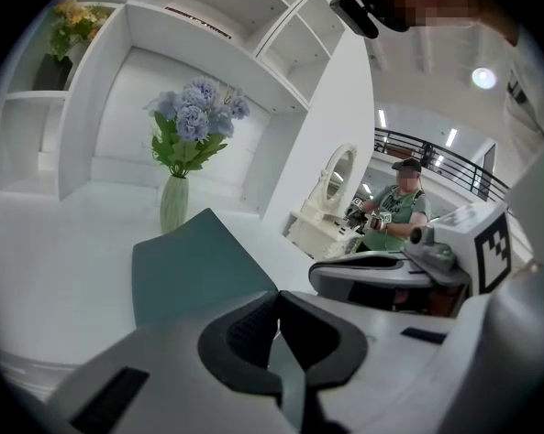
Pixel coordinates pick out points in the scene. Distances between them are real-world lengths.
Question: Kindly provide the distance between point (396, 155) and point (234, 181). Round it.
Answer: 462 cm

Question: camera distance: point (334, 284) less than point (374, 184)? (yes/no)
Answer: Yes

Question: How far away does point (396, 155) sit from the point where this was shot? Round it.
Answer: 294 cm

